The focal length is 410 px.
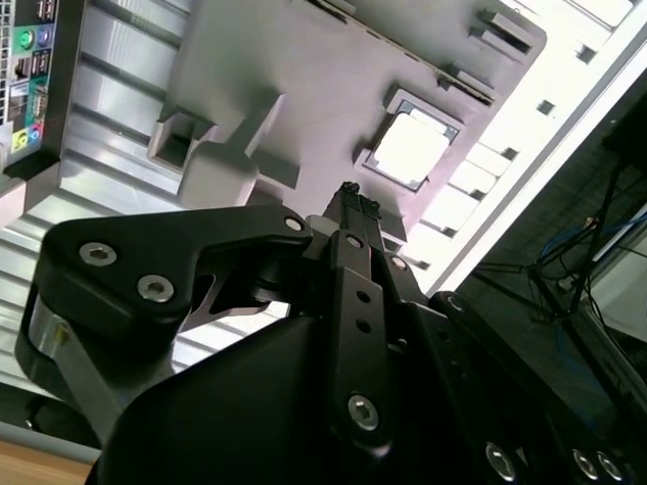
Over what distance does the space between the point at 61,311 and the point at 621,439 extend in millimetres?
2406

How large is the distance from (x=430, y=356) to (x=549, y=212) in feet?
4.38

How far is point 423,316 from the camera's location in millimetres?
97

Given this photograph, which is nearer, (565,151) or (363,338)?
(363,338)

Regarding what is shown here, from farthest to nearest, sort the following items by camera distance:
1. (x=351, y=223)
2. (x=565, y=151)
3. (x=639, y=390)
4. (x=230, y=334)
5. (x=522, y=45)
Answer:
(x=639, y=390) → (x=230, y=334) → (x=565, y=151) → (x=522, y=45) → (x=351, y=223)

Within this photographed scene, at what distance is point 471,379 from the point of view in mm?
82

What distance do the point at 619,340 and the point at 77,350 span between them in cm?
172.6

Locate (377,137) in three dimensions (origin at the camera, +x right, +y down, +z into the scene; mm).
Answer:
(40, -78, 301)

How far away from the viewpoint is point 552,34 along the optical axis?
26.7 cm

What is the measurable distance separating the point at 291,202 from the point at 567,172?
111.9 cm

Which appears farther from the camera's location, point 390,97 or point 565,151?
point 565,151

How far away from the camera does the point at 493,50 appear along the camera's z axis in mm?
266

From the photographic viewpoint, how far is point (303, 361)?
0.08 meters

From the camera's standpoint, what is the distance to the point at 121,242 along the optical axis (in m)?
0.08

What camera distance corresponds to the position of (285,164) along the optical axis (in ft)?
1.03

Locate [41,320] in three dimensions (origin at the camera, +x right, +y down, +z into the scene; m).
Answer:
(-0.053, 0.015, 0.075)

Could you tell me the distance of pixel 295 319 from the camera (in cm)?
8.8

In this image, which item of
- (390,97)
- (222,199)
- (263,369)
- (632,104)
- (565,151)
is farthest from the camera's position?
(632,104)

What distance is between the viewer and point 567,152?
12.14 inches

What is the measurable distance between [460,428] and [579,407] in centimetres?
209.1

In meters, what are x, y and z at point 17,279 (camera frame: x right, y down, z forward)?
(-0.302, 0.036, 0.394)

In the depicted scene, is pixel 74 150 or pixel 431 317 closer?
pixel 431 317

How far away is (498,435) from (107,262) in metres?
0.08
